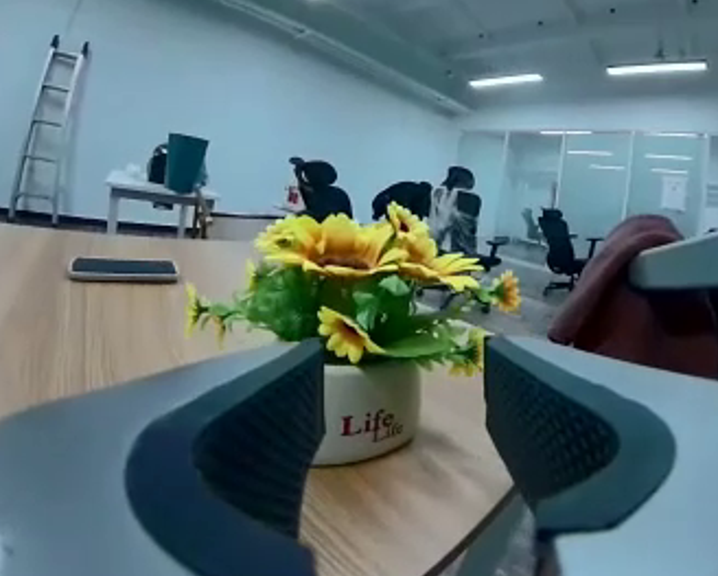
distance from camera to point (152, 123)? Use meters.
3.21 meters
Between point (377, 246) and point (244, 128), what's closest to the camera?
point (377, 246)
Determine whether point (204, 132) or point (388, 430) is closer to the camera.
point (388, 430)
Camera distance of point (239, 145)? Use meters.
3.87 meters
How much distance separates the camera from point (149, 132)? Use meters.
3.24 meters
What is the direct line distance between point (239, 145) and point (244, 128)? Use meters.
0.23 meters
